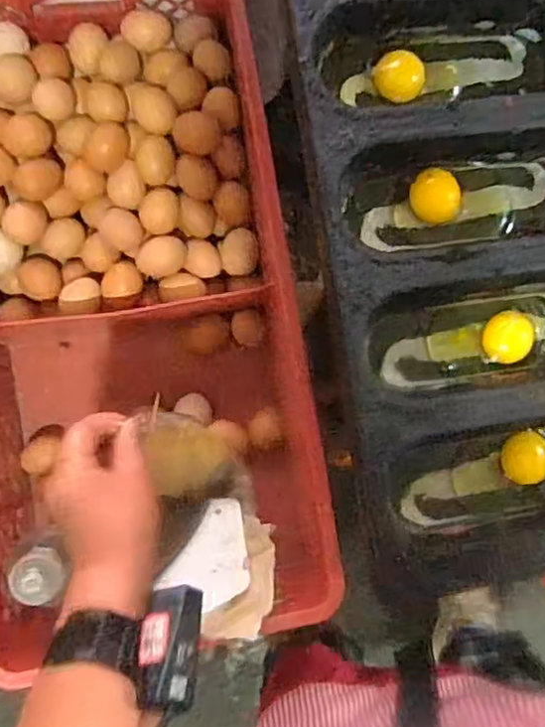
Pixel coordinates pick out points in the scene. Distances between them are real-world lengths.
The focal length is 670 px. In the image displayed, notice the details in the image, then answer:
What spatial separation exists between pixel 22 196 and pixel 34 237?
47mm

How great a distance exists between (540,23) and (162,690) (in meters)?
0.51

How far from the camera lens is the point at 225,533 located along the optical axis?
2.273 ft

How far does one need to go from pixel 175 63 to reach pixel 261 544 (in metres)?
0.52

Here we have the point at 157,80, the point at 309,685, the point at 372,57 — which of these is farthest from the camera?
the point at 157,80

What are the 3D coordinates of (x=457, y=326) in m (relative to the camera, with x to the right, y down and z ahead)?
(0.130, -0.025, 0.458)

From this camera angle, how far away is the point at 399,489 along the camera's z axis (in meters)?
0.45

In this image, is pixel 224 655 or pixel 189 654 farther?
pixel 224 655

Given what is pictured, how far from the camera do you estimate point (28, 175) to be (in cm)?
71.5

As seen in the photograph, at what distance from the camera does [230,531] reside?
0.69 m

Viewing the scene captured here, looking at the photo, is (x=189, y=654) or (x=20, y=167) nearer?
(x=189, y=654)

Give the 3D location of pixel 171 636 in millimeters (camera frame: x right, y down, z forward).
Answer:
(-60, 168, 417)

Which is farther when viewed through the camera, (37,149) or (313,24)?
(37,149)

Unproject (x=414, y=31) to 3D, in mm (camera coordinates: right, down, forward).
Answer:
(100, -229, 464)

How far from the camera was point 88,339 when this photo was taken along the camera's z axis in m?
0.81

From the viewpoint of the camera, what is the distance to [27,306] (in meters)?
0.77

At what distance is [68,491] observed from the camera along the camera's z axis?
0.49 metres

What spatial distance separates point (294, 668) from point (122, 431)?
38.1 cm

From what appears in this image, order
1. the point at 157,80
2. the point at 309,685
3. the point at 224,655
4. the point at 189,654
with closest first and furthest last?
the point at 189,654 → the point at 309,685 → the point at 157,80 → the point at 224,655

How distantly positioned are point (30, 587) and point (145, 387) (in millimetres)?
297

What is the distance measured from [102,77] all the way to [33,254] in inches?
7.89

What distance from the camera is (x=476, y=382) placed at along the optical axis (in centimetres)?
44.6

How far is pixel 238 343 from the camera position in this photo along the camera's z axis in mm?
805
